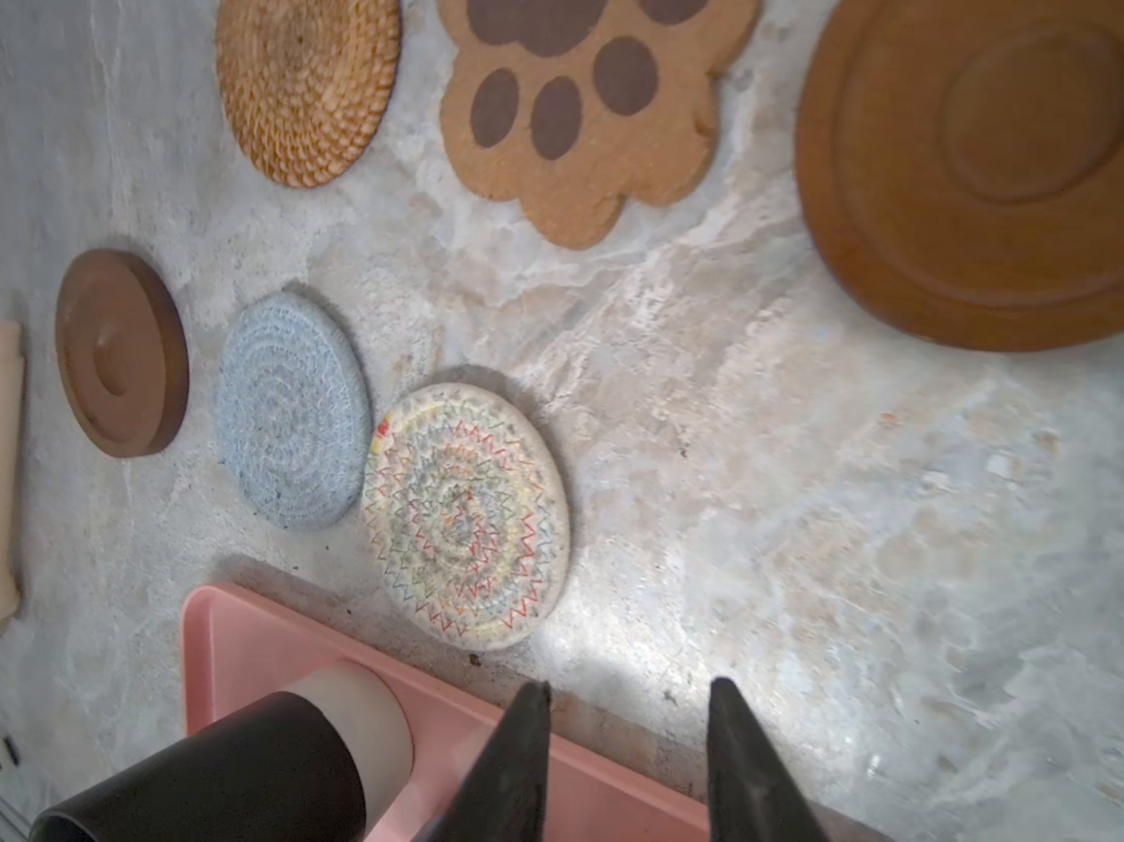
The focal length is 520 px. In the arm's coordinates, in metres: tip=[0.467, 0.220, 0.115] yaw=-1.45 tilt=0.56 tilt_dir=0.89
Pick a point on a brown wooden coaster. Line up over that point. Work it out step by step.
Brown wooden coaster: pixel (118, 328)
Going straight down, the gripper lands at: (718, 551)
Offset right in the picture ≈ -0.334 m
Offset up in the picture ≈ 0.084 m
Picture right, in the arm's axes = (cos(yaw), sin(yaw)) = (cos(-1.45), sin(-1.45)) = (0.121, -0.993)
Picture up, in the arm's axes = (-sin(yaw), cos(yaw)) = (0.993, 0.121)
Move = offset right × picture right + offset up × picture up = -0.334 × (0.121, -0.993) + 0.084 × (0.993, 0.121) = (0.043, 0.342) m
Target = tip + move = (0.467, 0.220) + (0.043, 0.342) = (0.510, 0.562) m
Length of the move = √(0.043² + 0.342²) = 0.345 m
Lined up before moving (within 0.02 m)? 0.345 ≥ 0.02, so no
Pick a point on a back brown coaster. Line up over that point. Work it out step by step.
Back brown coaster: pixel (600, 18)
Going straight down, the gripper lands at: (718, 551)
Offset right in the picture ≈ -0.037 m
Offset up in the picture ≈ 0.166 m
Picture right, in the arm's axes = (cos(yaw), sin(yaw)) = (cos(-1.45), sin(-1.45)) = (0.121, -0.993)
Picture up, in the arm's axes = (-sin(yaw), cos(yaw)) = (0.993, 0.121)
Move = offset right × picture right + offset up × picture up = -0.037 × (0.121, -0.993) + 0.166 × (0.993, 0.121) = (0.160, 0.057) m
Target = tip + move = (0.467, 0.220) + (0.160, 0.057) = (0.627, 0.277) m
Length of the move = √(0.160² + 0.057²) = 0.170 m
Lined up before moving (within 0.02 m)? 0.170 ≥ 0.02, so no
